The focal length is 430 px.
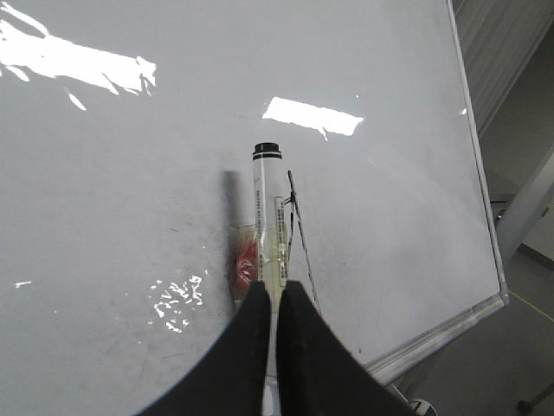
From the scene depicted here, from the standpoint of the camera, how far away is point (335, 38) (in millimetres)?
349

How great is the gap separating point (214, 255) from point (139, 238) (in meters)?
0.04

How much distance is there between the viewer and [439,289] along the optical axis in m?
0.43

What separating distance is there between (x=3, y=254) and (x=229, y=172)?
0.11 metres

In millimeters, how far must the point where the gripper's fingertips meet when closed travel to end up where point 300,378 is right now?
43

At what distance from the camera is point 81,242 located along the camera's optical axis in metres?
0.17

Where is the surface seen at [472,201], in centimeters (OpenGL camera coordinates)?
(26.0, -1.4, -57.3)

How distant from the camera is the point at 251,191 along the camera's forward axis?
24.2cm

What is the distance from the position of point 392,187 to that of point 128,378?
28.3 centimetres

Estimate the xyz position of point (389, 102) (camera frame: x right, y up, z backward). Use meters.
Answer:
(0.107, 0.084, -0.410)

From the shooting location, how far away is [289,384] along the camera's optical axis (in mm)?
89

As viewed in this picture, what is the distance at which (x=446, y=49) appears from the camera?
1.973 ft

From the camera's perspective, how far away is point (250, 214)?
238mm

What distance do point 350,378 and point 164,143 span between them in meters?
0.16

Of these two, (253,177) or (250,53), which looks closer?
(253,177)

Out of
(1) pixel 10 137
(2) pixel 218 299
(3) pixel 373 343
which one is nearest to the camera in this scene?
(1) pixel 10 137

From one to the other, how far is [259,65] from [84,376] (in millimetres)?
193

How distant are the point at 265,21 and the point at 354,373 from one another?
0.828ft

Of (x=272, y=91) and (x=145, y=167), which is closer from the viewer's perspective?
(x=145, y=167)

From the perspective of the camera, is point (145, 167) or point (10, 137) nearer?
point (10, 137)

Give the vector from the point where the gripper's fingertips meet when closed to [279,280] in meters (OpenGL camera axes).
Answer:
(0.001, -0.011, -0.094)

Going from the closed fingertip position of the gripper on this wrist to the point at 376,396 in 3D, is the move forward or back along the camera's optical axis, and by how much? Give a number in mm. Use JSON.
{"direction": "back", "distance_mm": 49}

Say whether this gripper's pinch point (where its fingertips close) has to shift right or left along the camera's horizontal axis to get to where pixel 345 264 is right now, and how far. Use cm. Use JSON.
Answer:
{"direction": "right", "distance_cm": 4.9}

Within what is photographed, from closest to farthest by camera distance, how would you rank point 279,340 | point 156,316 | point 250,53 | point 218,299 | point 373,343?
point 279,340, point 156,316, point 218,299, point 250,53, point 373,343

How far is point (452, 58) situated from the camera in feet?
2.02

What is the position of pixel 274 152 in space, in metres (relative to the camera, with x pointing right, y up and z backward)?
(-0.001, 0.020, -0.218)

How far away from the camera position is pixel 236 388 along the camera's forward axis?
6.7 centimetres
